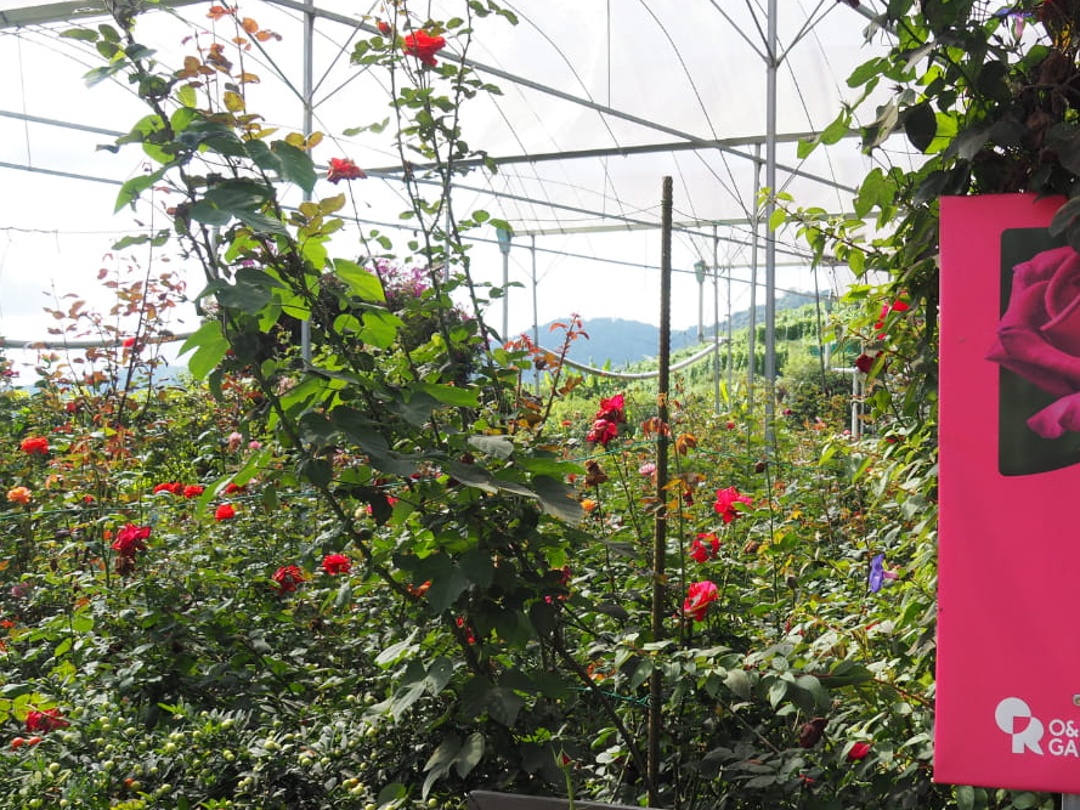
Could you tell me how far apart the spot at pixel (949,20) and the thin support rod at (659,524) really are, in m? 1.254 m.
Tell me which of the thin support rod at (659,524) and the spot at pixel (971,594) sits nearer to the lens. The spot at pixel (971,594).
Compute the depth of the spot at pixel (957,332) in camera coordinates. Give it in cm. 232.8 cm.
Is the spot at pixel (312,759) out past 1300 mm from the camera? Yes.
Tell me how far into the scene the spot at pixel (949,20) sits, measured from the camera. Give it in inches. 90.0 in.
